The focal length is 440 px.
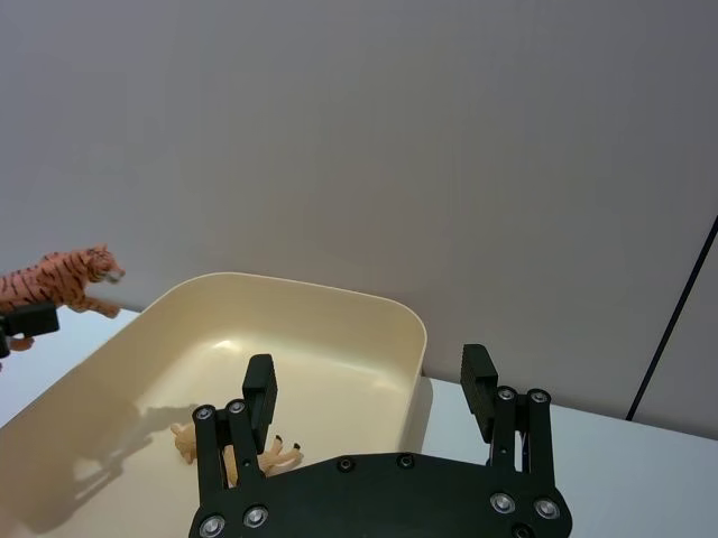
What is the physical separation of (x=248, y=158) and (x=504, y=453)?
1.027 feet

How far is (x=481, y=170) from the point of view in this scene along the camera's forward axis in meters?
0.32

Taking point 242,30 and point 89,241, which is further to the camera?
point 89,241

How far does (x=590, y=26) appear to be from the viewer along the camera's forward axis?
10.20 inches

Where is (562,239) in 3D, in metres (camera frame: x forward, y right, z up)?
(0.331, 0.152, 0.022)

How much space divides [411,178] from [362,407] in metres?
0.21

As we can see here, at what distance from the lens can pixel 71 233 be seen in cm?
48.8

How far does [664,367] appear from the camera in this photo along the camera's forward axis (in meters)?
0.36

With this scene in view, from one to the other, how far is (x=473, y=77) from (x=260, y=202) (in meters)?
0.20

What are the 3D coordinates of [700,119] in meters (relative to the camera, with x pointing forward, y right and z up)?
(0.270, 0.209, 0.093)

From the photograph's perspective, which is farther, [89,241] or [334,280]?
[89,241]

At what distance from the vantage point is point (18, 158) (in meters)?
0.45

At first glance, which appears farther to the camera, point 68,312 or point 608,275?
point 68,312

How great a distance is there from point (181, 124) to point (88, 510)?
310mm

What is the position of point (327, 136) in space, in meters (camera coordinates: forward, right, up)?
(0.342, -0.027, 0.103)

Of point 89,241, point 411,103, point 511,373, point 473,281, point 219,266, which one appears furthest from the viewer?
point 89,241

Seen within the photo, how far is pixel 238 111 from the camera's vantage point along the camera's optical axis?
35.3cm

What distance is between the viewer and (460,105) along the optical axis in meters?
0.30

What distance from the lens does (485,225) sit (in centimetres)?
34.3

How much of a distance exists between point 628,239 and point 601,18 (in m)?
0.15

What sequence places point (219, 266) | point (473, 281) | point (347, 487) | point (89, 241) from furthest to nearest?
point (89, 241)
point (219, 266)
point (473, 281)
point (347, 487)

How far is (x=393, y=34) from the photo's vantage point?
29.2 cm

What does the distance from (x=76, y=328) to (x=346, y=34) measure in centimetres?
43.6
